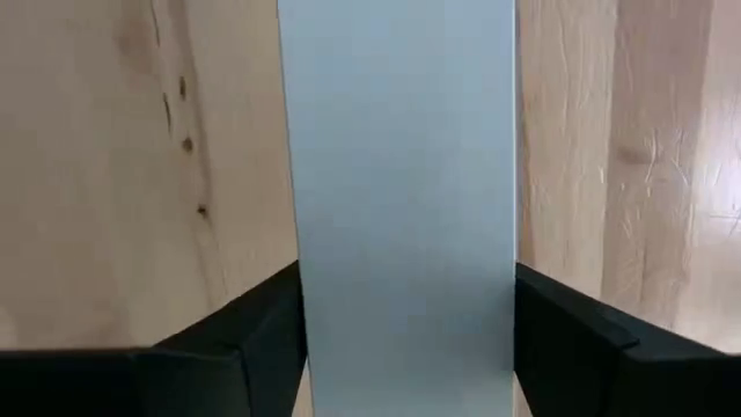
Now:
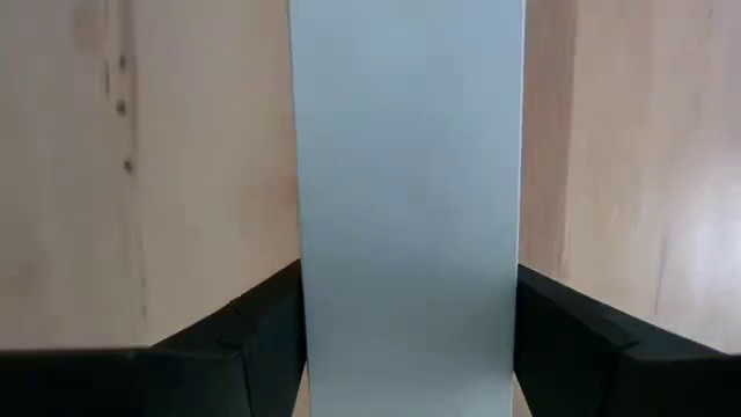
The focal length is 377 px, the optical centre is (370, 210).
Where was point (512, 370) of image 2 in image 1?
on the gripper
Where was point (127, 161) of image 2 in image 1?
[201, 206]
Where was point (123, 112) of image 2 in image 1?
[190, 150]
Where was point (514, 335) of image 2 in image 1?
on the gripper
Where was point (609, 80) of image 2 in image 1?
out of view
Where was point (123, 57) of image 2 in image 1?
[183, 82]
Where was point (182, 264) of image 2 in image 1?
hidden
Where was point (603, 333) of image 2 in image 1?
on the gripper
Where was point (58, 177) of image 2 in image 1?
[126, 231]
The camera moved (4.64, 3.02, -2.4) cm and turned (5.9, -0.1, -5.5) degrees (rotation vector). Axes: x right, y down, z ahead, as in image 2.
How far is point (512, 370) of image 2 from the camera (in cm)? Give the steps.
Same point in image 1: it moves with the camera, so can't triangulate
Depth ≈ 8.7 cm
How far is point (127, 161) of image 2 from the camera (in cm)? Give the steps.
Same point in image 1: (201, 206)
Lens distortion: small
Corrected for the turn = (201, 206) rotated by (-5.9, 0.1, 5.5) degrees = (201, 229)
Disparity in x = 201 − 127 = 74 px
Pixels from centre = 201 − 370 = -169 px
Depth = (focal length × move right − pixels from centre × move ahead) ÷ disparity = (377 × 4.64 − (-169) × (-2.4)) ÷ 74 = (1749.28 − 405.6) ÷ 74 = 1343.68 ÷ 74 = 18.2 cm
